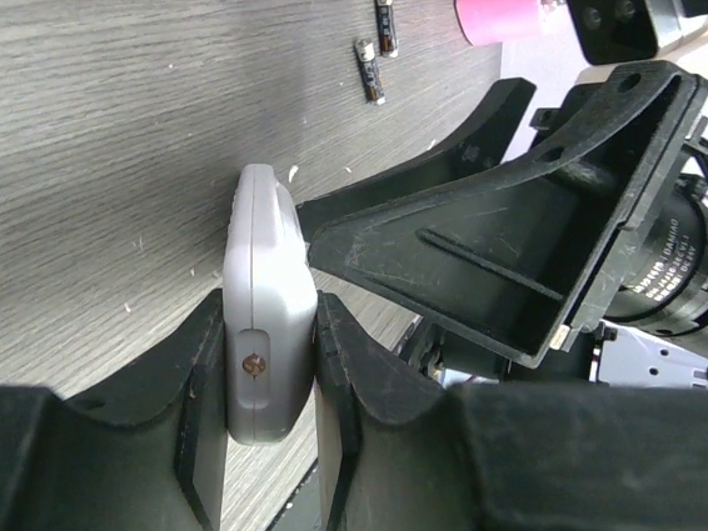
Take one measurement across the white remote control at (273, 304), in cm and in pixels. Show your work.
Actual size: about 2.0 cm
Edges: (224, 304), (317, 304)
Size in the image = 317 - 224 = 93 px
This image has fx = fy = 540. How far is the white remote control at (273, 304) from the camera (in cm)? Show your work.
Depth = focal length * actual size / size in the image = 540 * 2.0 / 93 = 11.6 cm
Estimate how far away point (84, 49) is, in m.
0.158
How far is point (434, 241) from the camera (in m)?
0.173
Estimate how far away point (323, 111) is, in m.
0.290
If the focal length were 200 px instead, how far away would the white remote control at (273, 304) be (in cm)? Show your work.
Depth = focal length * actual size / size in the image = 200 * 2.0 / 93 = 4.3 cm
